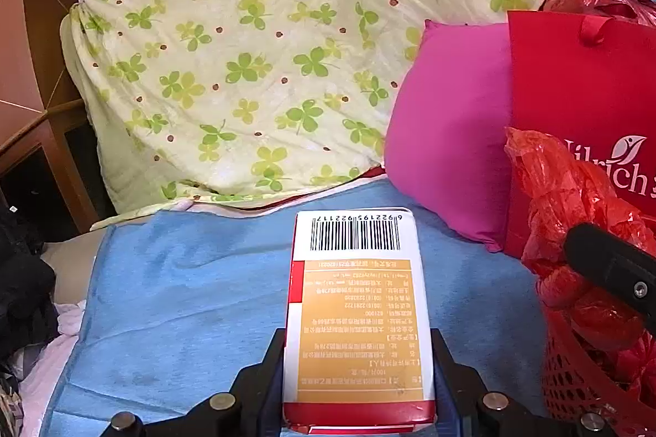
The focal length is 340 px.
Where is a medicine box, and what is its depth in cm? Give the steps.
Location: (358, 314)
Edge pixels: (286, 324), (428, 319)
Size in pixels = sqrt((428 - 286)^2 + (324 - 319)^2) = 142 px
Real size ≈ 4.5 cm
Distance = focal length * real size / size in pixels = 340 * 4.5 / 142 = 10.8 cm
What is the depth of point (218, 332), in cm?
43.3
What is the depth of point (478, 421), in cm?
7.2
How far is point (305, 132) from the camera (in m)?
0.862
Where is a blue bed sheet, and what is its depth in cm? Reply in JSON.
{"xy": [178, 314], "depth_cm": 48.5}
